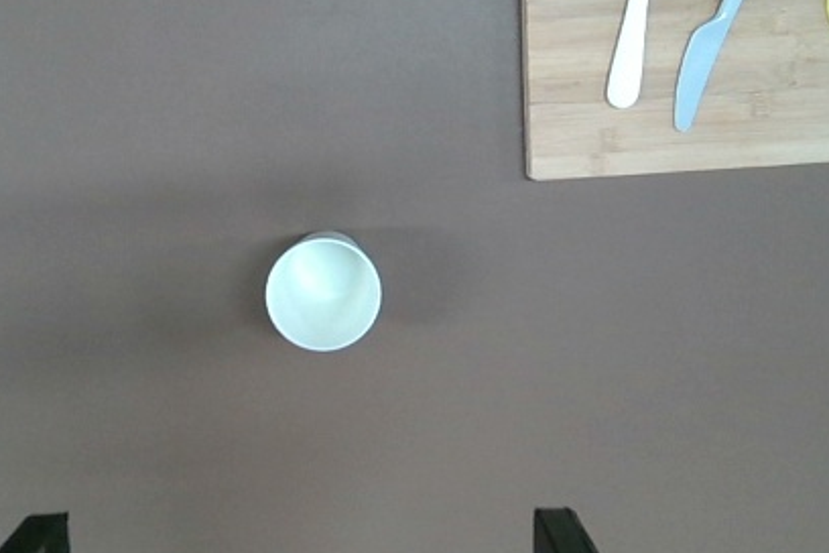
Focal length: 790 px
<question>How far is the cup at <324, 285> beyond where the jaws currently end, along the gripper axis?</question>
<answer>Roughly 42.8 centimetres.</answer>
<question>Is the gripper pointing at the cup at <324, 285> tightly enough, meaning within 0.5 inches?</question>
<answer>no</answer>
